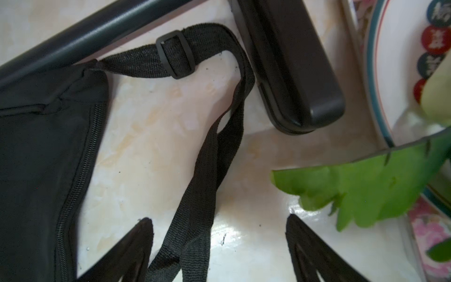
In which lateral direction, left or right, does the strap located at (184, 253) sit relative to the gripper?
From what I can see, left.
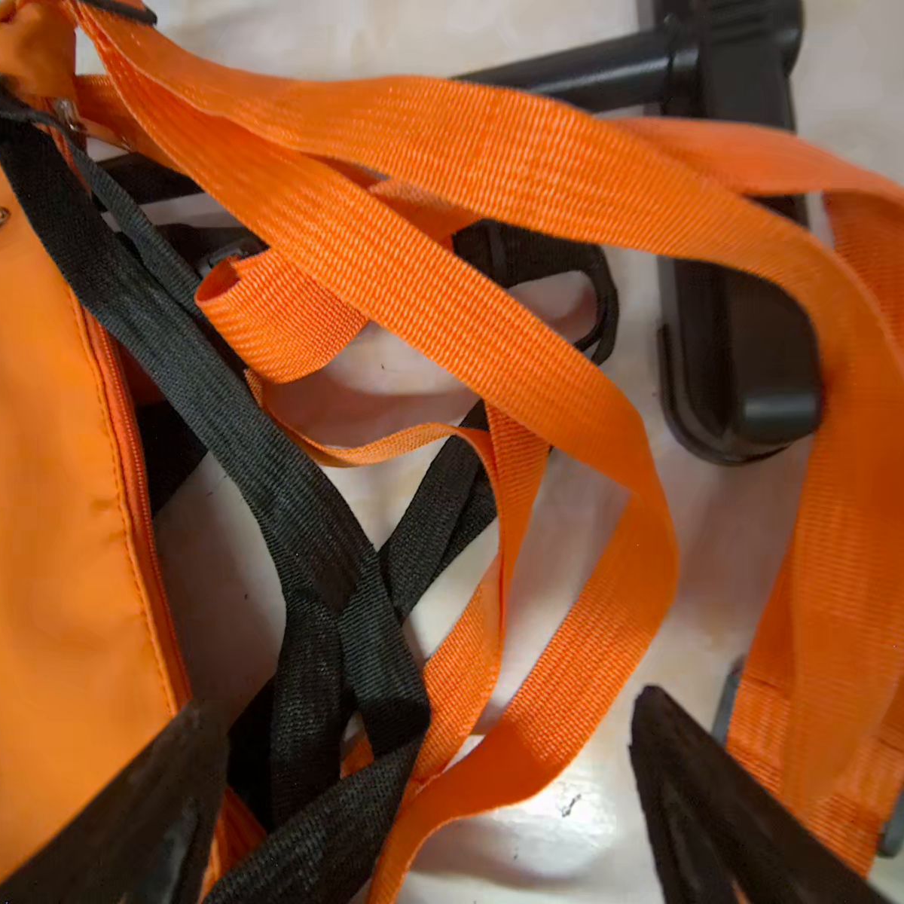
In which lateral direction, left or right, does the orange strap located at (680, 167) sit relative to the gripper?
From what I can see, right.
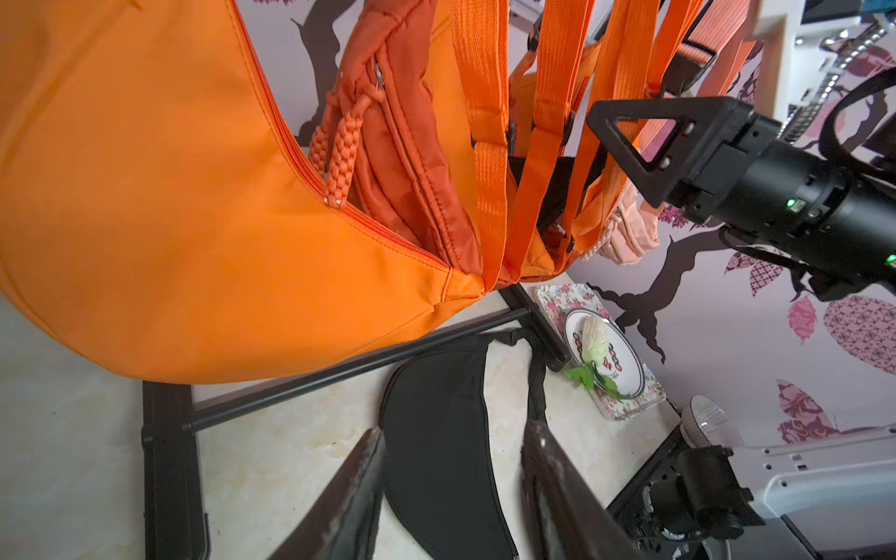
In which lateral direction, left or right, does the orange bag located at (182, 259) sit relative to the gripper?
From what I can see, left.
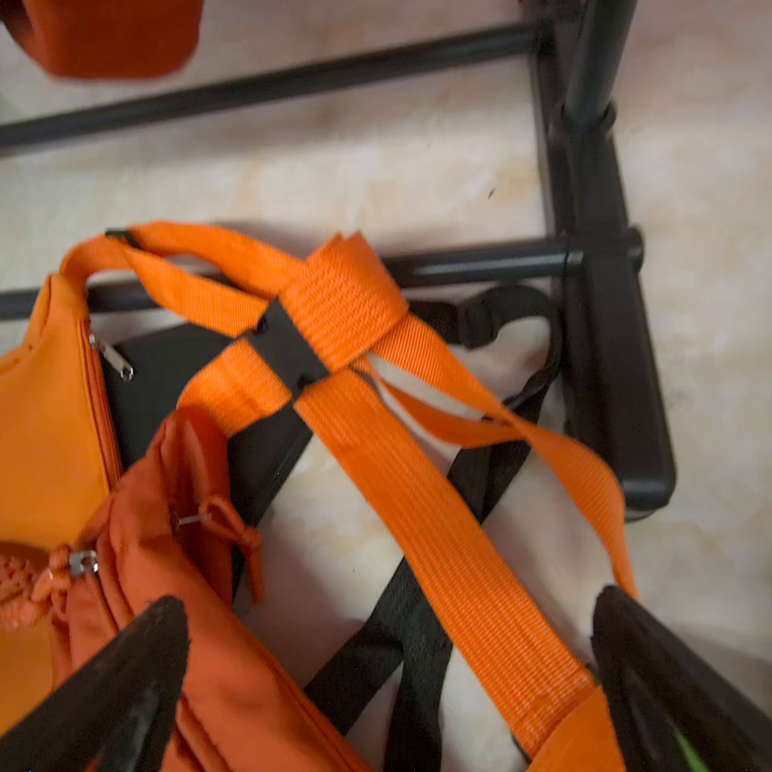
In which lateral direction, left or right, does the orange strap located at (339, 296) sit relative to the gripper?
From what I can see, left.
